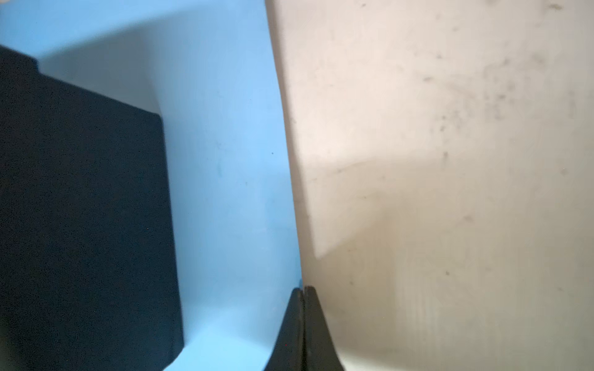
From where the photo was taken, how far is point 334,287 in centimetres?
10.2

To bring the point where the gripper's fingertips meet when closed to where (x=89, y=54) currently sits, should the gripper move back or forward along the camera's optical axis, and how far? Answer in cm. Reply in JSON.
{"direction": "forward", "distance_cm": 2.1}

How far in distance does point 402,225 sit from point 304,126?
0.064 meters

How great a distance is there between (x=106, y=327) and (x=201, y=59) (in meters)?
0.118

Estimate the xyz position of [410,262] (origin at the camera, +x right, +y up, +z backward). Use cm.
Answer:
(4.9, -3.5, -9.5)

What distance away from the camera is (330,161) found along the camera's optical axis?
10.1 cm

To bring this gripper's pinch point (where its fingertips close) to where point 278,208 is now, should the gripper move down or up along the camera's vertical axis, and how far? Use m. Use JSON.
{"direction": "up", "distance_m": 0.037}

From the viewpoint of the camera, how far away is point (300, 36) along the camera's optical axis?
0.335ft

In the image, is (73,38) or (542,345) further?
(73,38)

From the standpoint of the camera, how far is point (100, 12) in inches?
4.48

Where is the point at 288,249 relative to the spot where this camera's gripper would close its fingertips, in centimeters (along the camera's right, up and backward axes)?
(-0.6, 1.8, -0.9)

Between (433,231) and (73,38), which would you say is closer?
(433,231)

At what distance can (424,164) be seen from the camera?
0.094 m

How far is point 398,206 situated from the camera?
96 millimetres

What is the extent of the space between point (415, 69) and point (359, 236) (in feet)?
0.251

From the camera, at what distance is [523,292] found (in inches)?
3.42

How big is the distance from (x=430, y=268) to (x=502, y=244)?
0.031 m

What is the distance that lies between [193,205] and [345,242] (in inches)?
3.16

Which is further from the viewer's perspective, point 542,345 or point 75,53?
point 75,53

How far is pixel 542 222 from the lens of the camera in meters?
0.086

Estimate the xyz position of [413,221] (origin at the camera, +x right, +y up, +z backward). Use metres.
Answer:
(0.050, -0.018, -0.095)

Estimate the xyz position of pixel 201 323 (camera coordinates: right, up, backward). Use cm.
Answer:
(-5.5, -7.2, -11.1)

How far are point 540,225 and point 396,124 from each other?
0.070m

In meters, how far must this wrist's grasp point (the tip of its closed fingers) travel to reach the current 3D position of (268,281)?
0.020

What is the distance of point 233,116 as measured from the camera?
0.342 feet
